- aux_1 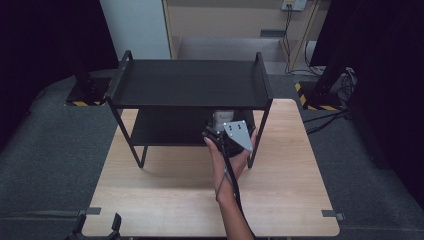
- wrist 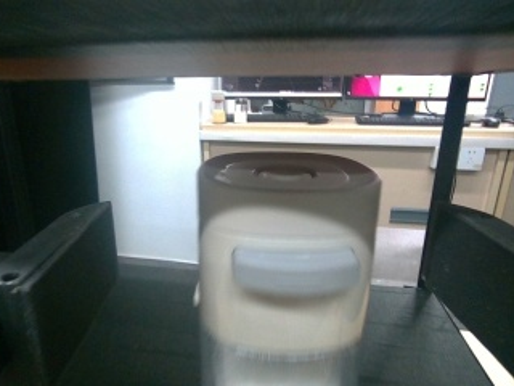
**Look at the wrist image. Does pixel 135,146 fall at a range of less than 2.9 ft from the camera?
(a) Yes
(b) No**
b

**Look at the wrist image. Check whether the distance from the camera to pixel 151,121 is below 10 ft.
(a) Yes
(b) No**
a

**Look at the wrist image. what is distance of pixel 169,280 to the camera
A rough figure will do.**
2 ft

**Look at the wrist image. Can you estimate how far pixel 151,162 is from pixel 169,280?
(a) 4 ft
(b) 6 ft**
a

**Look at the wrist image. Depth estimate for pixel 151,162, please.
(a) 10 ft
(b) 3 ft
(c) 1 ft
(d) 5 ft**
d

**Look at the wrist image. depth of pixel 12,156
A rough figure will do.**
4 ft

